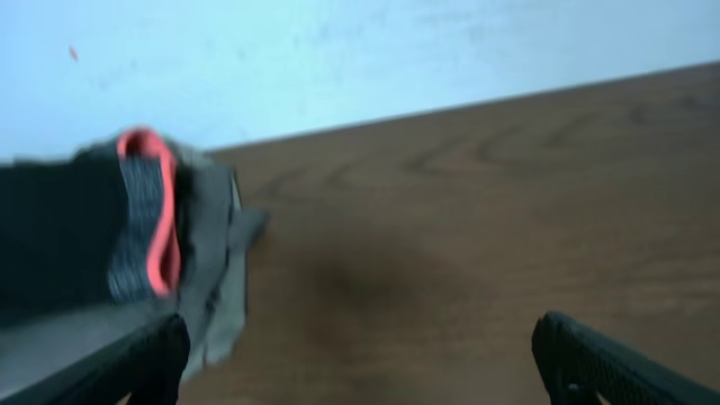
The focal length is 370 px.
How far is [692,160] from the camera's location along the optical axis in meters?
0.471

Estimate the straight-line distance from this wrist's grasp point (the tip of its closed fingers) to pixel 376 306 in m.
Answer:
0.291

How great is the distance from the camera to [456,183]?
1.536ft

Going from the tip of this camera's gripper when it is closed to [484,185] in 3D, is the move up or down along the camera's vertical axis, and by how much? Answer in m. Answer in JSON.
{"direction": "up", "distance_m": 0.057}

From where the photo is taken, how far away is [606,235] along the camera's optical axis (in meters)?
0.410

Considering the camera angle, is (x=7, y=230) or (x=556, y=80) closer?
(x=7, y=230)

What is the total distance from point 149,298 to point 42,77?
29.8 cm

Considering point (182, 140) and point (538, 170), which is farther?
point (182, 140)

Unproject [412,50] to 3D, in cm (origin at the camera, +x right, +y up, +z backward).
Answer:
(6.3, 19.7, -47.0)

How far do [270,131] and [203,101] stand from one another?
0.097 metres

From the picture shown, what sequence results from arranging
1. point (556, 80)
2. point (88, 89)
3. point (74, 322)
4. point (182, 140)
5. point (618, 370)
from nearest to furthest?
point (618, 370) → point (74, 322) → point (88, 89) → point (182, 140) → point (556, 80)

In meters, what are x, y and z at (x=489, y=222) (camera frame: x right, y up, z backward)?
(0.149, -0.022, -0.431)

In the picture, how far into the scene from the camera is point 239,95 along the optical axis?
0.472 m

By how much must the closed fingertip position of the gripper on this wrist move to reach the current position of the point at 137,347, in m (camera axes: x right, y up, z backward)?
(-0.046, 0.004, 0.020)

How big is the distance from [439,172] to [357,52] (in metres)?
0.186

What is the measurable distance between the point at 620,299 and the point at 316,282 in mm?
312

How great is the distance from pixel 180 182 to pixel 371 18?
0.976 ft

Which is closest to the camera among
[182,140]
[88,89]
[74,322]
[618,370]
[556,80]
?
[618,370]

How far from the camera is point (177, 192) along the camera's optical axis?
1.364 ft

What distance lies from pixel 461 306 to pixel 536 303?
2.95 inches

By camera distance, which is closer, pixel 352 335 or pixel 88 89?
pixel 352 335

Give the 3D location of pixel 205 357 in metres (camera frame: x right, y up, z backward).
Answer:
(-0.150, -0.146, -0.344)

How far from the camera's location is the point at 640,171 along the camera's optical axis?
46.4 cm

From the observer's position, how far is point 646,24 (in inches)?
20.05

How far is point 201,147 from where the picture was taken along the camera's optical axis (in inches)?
20.72

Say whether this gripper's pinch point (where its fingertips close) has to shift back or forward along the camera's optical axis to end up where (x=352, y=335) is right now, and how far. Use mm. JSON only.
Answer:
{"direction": "forward", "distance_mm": 265}

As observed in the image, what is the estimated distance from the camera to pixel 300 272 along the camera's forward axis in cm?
40.4
